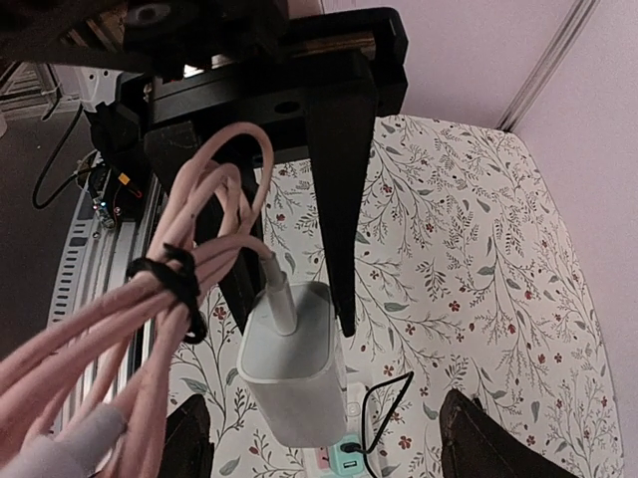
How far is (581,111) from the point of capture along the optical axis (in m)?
0.497

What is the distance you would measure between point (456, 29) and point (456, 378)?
1.922 ft

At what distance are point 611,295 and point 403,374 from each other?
1.404ft

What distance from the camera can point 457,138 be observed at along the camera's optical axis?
0.630 meters

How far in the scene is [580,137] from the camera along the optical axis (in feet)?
1.673

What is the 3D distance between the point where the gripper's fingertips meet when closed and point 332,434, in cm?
1.8

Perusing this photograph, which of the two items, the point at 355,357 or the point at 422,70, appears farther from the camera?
the point at 422,70

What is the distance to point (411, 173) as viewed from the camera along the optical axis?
0.556 metres

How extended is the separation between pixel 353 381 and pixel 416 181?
1.107ft

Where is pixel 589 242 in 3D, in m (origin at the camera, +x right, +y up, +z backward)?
(0.509, -0.010, -0.504)

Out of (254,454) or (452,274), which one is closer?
(254,454)

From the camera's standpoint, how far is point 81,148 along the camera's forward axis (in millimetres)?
474

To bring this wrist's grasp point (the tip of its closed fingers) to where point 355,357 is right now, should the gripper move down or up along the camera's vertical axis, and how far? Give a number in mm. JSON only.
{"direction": "down", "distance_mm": 92}

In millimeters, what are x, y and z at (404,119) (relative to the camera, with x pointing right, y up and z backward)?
(164, 230, -628)

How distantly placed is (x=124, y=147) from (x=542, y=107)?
0.801m

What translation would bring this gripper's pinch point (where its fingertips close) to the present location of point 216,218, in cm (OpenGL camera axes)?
(-3.3, 5.8, -0.8)

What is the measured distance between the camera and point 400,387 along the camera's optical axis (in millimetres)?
378

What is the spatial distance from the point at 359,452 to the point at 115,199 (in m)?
0.441

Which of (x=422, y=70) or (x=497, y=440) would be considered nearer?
(x=497, y=440)

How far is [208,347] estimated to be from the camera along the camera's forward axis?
0.368m

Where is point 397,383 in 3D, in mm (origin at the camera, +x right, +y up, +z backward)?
(93, -178, -380)

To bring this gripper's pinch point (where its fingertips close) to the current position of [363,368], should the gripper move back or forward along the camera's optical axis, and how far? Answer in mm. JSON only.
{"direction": "forward", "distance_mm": 291}

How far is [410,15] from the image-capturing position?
0.492 meters

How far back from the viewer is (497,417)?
14.53 inches

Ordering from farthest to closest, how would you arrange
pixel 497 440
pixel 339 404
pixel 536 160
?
pixel 536 160 > pixel 339 404 > pixel 497 440

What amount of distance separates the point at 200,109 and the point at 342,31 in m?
0.047

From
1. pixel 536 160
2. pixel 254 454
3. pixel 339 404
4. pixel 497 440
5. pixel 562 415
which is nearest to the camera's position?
pixel 497 440
